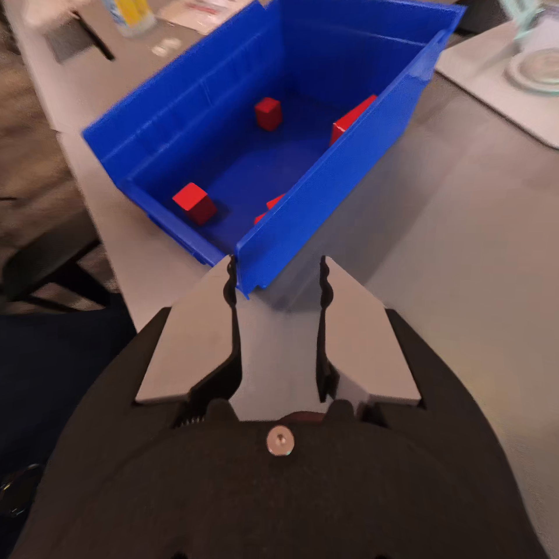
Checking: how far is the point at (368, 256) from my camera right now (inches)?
approximately 9.1 inches

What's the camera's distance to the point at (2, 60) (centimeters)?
approximately 266.2 centimeters

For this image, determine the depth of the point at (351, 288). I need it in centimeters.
approximately 10.4 centimeters

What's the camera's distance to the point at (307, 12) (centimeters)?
approximately 26.3 centimeters

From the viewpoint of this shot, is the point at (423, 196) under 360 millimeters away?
yes

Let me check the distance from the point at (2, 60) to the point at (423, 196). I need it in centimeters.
approximately 474.0 centimeters

